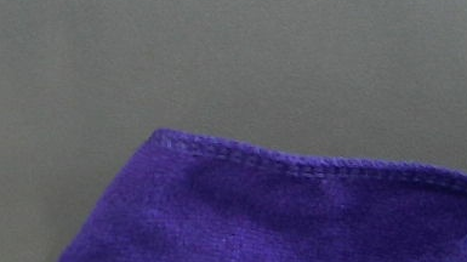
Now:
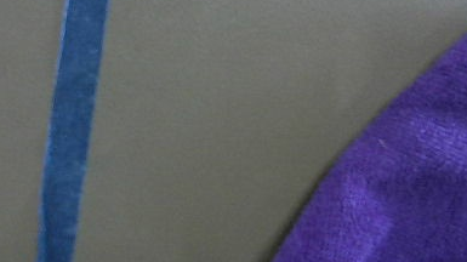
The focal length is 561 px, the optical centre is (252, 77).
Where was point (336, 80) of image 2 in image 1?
[18, 250]
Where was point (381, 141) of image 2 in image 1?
out of view
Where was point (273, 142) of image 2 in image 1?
out of view
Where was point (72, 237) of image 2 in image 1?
out of view
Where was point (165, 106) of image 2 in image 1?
out of view
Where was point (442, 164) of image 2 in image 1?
out of view
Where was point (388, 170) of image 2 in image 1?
out of view
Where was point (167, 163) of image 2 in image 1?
out of view
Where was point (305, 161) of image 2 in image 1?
out of view
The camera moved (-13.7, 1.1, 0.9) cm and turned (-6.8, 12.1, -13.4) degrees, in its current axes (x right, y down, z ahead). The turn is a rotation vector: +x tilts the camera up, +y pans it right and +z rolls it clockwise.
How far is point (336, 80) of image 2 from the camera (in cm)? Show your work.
Same point in image 1: (18, 250)
Lens distortion: small
Without the rotation = (18, 250) rotated by (6.8, -12.1, 13.4) degrees = (-159, 118)
Parallax in x = -159 - 336 = -495 px
Pixels from centre = -159 - 252 = -411 px
Depth = (focal length * move right - pixels from centre * move ahead) / parallax = (561 * (-13.7) - (-411) * 0.9) / (-495) = (-7685.7 - (-369.9)) / (-495) = -7315.8 / (-495) = 14.8 cm
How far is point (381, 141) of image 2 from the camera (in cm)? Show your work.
Same point in image 1: out of view, so can't triangulate
Depth by eye ≈ 14.1 cm
